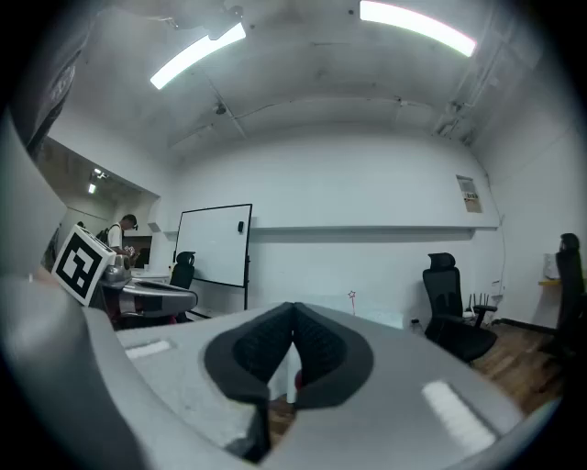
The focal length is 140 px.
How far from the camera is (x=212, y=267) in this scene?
4.849 ft

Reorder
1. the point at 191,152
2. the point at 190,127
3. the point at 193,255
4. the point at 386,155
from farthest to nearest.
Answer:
the point at 191,152 > the point at 190,127 > the point at 386,155 > the point at 193,255

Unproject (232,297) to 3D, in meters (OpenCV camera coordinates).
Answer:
(-0.830, 0.861, 1.664)

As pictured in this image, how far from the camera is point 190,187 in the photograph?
2096mm

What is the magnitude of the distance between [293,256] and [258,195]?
0.916m

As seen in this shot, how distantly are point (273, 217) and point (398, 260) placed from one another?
1.586 meters

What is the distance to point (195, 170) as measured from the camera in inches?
85.96

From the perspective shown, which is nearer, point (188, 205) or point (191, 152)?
point (188, 205)

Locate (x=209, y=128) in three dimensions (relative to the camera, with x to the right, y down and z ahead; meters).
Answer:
(-1.473, -1.806, 1.837)

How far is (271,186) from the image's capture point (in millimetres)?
1736

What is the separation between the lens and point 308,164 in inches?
67.55

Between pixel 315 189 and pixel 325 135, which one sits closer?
pixel 315 189

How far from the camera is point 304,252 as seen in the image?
1.638 meters

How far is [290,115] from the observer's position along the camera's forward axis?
175.0 centimetres

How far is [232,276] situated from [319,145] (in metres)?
2.039

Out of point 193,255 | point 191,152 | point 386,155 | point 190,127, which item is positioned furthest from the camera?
point 191,152

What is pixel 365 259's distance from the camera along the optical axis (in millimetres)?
1493

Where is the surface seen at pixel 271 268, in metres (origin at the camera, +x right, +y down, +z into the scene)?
(-0.281, 0.433, 1.665)

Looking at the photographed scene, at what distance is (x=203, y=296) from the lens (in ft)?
5.709

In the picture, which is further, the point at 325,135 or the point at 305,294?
the point at 325,135

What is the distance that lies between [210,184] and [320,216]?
1828 mm

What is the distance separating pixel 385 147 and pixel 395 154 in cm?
17.9

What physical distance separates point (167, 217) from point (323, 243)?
9.282 feet
